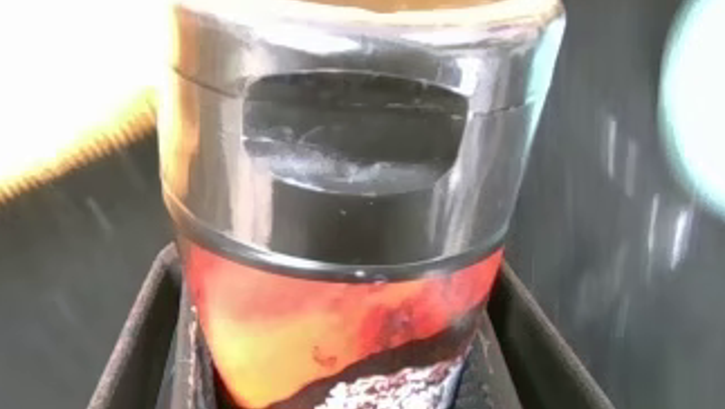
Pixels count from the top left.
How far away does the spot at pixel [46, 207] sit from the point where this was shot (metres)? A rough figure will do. ~0.22 m
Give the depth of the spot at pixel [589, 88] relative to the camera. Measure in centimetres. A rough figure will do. ~24 cm
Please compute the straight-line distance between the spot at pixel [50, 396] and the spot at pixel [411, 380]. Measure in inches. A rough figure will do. ~7 in
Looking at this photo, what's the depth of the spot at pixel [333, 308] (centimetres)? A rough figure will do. ~9 cm
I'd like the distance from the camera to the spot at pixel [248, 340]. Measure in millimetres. ~92 mm
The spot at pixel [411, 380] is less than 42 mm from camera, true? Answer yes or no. no
